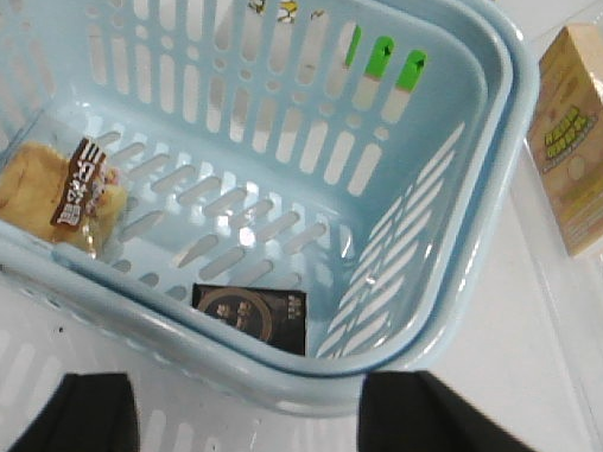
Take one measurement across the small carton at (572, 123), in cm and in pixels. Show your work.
Actual span ≈ 16.7 cm
Endpoints: (572, 25), (572, 254)
Span in pixels = 254 - 25 = 229 px
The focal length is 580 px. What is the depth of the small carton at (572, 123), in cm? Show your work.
Distance from the camera = focal length × actual span / span in pixels = 580 × 16.7 / 229 = 42.3 cm
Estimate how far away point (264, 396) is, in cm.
19.7
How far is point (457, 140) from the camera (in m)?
0.284
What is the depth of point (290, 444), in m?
0.369
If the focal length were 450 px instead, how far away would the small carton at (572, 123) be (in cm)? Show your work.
Distance from the camera = focal length × actual span / span in pixels = 450 × 16.7 / 229 = 32.8 cm
